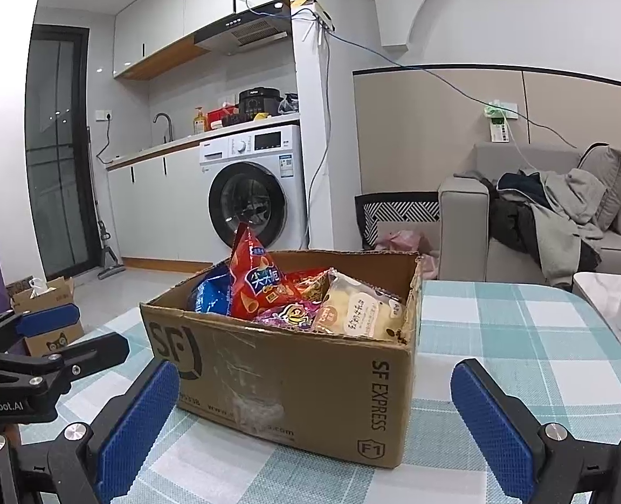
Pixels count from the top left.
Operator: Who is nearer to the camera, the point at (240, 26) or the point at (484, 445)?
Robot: The point at (484, 445).
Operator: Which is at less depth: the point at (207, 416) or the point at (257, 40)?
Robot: The point at (207, 416).
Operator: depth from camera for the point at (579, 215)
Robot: 43.5 inches.
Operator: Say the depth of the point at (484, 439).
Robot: 2.9 inches.
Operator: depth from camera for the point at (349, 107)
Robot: 100.5 inches.
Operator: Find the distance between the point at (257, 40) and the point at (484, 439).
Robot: 116.3 inches.
